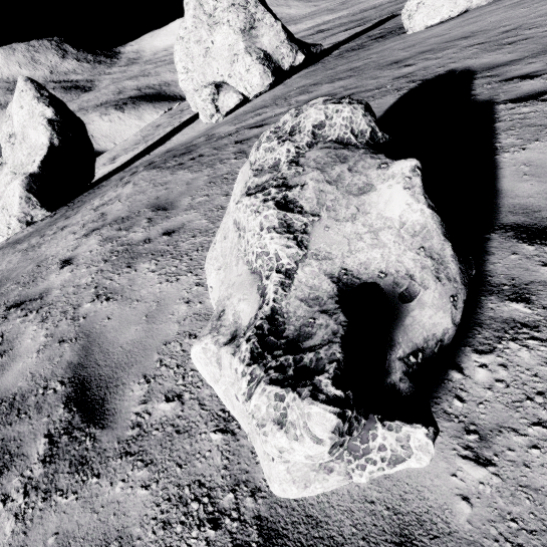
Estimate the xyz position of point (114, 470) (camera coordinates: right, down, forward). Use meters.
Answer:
(-1.10, 1.37, 2.23)

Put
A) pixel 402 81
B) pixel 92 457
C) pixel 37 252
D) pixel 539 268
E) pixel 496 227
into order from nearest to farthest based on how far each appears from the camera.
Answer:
pixel 539 268
pixel 92 457
pixel 496 227
pixel 402 81
pixel 37 252

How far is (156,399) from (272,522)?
1.35m

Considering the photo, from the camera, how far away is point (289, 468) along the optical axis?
1474 millimetres

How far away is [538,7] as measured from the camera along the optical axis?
8.26 m

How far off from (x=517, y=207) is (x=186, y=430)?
10.8 ft

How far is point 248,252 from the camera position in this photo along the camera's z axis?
7.13 ft

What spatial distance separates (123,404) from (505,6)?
14.6m

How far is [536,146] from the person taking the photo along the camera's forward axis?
335 centimetres

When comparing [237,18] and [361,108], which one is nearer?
[361,108]

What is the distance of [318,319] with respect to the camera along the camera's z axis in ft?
5.38

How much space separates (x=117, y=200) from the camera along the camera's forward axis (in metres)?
8.09

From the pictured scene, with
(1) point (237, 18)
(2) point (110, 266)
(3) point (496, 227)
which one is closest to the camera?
(3) point (496, 227)

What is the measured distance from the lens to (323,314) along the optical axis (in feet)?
5.43

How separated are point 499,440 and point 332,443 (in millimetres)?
995

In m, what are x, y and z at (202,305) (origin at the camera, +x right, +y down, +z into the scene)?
(-0.73, 0.34, 3.33)

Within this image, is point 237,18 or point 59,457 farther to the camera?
point 237,18

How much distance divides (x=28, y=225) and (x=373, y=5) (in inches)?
3579

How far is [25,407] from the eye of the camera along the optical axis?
3.09 meters

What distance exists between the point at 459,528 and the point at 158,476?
5.73 ft

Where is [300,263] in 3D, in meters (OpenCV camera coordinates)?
(0.17, -0.06, 1.94)

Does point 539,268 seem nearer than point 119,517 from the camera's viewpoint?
No

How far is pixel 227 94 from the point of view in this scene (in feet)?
54.7
